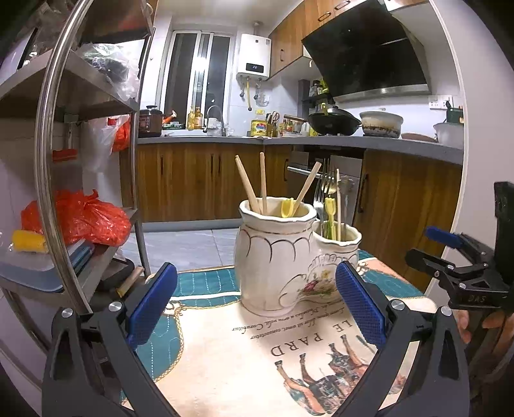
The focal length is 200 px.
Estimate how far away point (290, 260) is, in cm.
18.8
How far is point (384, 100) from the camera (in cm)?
96.9
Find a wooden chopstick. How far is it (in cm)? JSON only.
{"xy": [311, 177], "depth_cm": 22.9}
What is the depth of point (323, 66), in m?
1.161
